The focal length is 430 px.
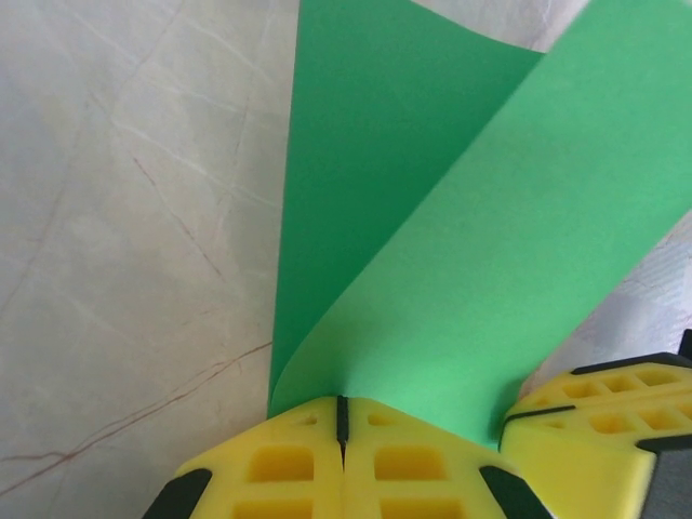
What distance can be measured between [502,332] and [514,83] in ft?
0.228

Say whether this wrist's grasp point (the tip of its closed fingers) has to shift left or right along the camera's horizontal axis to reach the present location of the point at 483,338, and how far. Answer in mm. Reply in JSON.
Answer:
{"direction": "right", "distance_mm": 40}

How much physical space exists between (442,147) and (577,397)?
4.25 inches

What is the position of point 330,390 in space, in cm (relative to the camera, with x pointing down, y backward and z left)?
(2.8, -9.1, 0.2)

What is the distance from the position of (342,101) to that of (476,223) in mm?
48

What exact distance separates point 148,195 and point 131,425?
3.7cm

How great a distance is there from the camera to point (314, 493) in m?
0.057

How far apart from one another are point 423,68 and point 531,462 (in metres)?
0.115

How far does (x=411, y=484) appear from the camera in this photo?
0.191 feet

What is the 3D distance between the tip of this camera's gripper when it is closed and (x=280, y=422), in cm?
2.0

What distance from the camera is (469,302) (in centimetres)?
11.2

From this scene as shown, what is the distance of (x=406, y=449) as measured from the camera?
0.228 ft

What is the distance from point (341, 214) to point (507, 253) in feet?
0.187

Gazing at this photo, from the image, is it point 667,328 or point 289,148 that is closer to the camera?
point 289,148

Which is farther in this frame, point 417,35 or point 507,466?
point 417,35

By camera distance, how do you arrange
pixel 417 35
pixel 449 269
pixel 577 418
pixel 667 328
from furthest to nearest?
pixel 667 328, pixel 577 418, pixel 449 269, pixel 417 35

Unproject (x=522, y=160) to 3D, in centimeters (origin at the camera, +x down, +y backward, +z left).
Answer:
(-2.5, -10.6, -4.6)

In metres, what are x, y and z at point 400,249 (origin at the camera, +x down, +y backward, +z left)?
(-0.003, -0.093, -0.013)

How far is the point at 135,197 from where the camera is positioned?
60mm

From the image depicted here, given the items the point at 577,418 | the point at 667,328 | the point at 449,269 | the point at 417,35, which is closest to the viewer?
the point at 417,35

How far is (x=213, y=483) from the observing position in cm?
5.9

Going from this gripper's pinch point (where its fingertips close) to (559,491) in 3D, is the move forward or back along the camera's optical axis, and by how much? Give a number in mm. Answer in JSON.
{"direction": "forward", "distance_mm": 27}

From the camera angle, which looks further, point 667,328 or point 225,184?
point 667,328

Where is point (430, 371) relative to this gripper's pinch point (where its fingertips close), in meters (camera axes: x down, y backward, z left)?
(-0.007, -0.017, -0.023)

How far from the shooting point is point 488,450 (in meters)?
0.066

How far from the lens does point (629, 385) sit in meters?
0.139

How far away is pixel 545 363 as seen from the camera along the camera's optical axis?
0.516ft
